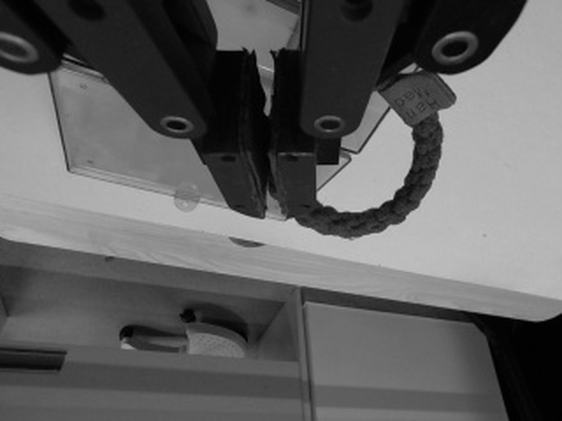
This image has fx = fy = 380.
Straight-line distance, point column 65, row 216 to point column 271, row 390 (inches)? 45.3 inches
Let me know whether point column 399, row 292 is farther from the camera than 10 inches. Yep
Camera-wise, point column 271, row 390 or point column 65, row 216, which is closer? Point column 65, row 216
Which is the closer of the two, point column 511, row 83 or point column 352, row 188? Point column 511, row 83
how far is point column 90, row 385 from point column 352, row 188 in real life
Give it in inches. 46.7 inches
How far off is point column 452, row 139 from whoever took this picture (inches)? 11.6 inches
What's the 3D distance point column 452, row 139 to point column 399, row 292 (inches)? 11.0 inches
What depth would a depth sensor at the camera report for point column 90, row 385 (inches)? 46.3 inches
